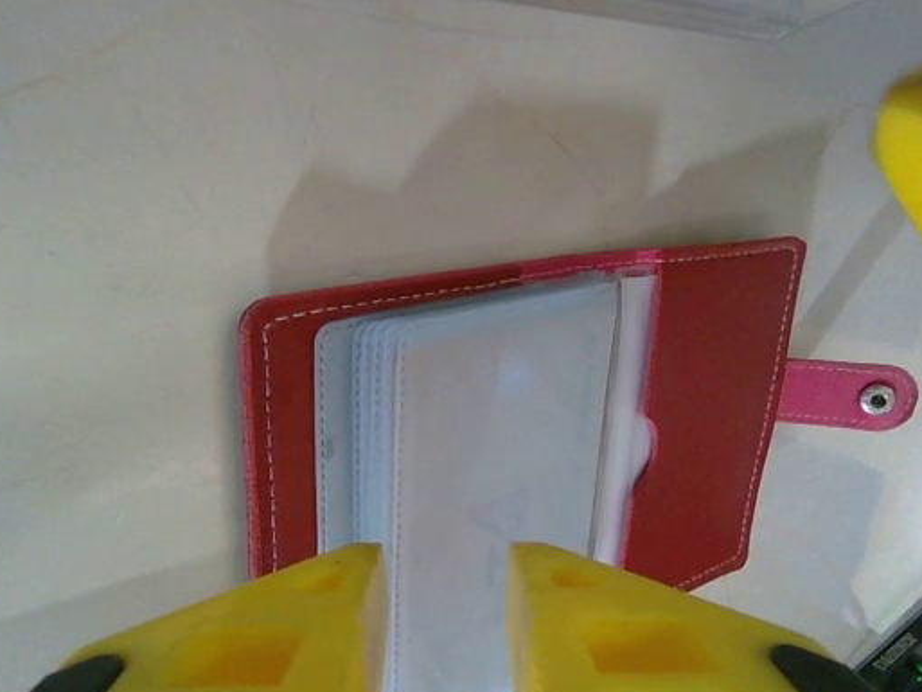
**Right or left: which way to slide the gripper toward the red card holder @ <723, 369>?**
right

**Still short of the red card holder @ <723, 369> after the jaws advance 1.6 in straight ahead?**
yes

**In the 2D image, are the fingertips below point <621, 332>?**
yes

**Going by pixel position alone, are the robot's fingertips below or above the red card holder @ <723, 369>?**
below

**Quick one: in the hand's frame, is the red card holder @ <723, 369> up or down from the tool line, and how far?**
down: 0.9 in

